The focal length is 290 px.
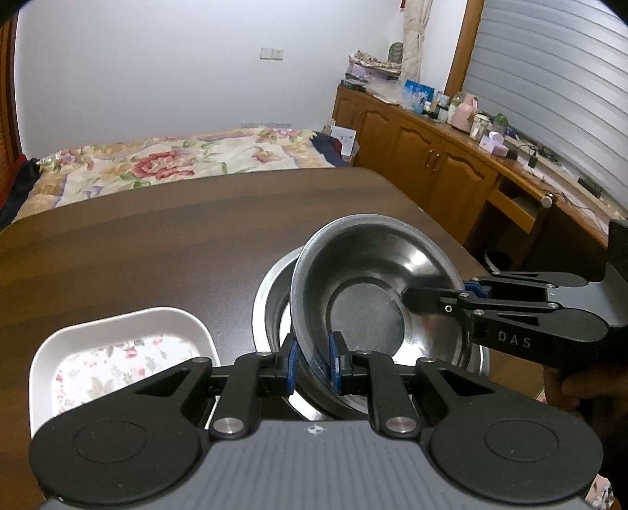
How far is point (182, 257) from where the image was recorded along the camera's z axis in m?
0.29

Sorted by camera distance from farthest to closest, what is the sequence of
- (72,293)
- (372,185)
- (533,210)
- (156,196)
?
(533,210), (372,185), (156,196), (72,293)

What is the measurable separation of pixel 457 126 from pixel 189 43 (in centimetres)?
184.8

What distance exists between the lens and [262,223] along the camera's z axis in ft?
1.17

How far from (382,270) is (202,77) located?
2135 millimetres

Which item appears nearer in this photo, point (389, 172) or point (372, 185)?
point (372, 185)

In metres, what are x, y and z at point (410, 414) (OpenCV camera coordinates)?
(0.023, 0.035, 0.063)

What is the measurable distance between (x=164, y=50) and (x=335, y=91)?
141.3 centimetres

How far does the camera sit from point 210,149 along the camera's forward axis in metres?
1.18

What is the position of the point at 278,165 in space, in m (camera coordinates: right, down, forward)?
(-0.159, -0.436, 1.135)

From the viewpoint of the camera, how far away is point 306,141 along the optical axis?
4.516 feet

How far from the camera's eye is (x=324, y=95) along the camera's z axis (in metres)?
2.09

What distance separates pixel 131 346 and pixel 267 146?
1.27 metres

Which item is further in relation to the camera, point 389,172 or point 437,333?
point 389,172

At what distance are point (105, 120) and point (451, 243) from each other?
2.25 metres

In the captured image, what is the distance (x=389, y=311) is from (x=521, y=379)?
0.19 meters

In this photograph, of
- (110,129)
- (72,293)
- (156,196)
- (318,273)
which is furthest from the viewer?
(110,129)

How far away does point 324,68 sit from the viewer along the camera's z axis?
6.274ft

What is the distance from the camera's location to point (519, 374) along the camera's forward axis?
0.801ft

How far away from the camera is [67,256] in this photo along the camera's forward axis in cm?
25.0

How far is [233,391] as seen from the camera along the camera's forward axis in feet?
0.25

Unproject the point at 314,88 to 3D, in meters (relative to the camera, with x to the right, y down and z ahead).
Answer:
(-0.025, -1.486, 2.018)

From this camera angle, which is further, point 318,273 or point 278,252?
point 278,252
